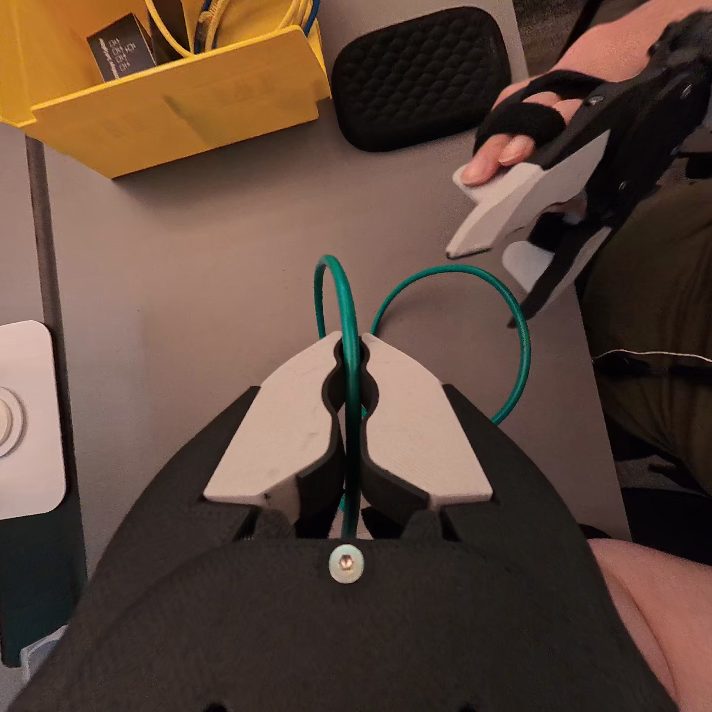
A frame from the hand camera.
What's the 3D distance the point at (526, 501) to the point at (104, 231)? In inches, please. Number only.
19.1

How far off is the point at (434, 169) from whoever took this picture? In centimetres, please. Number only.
32.6

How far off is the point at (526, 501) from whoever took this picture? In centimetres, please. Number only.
6.3

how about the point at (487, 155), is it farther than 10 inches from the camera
no

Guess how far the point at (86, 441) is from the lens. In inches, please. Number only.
13.7

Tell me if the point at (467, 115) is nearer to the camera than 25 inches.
yes

